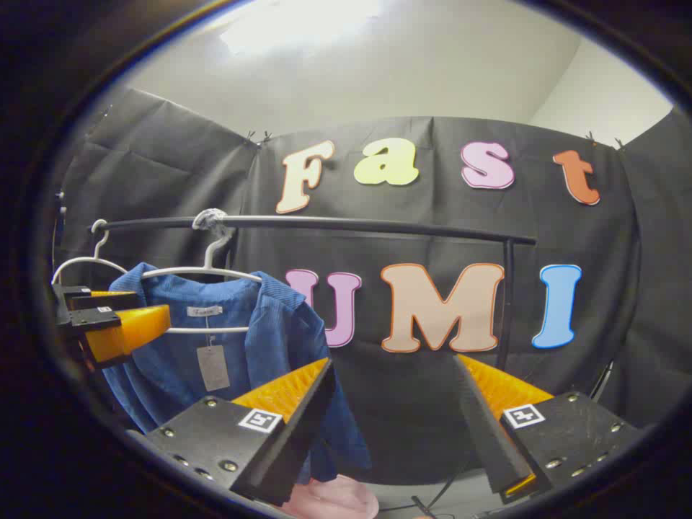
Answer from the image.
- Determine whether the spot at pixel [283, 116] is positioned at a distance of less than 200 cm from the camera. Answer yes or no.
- Yes
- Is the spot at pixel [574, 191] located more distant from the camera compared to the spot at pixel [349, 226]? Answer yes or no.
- Yes
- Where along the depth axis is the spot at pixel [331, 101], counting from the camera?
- About 100.2 cm
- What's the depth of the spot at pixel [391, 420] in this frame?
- About 58.2 cm
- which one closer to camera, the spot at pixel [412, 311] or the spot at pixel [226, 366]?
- The spot at pixel [226, 366]
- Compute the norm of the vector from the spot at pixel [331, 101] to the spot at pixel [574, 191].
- About 129.1 cm
